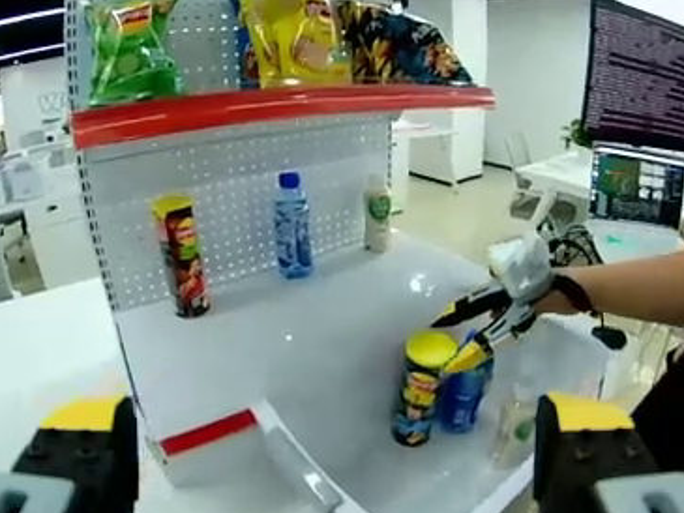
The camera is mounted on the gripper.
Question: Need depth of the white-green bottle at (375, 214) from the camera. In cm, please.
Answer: 86.2 cm

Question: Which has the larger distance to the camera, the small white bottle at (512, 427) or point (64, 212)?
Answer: Point (64, 212)

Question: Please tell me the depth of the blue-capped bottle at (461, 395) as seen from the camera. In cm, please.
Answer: 56.9 cm

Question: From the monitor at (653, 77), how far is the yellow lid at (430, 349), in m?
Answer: 0.891 m

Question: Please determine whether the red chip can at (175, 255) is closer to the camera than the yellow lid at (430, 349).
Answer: No

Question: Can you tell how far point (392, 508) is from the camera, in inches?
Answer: 19.6 in

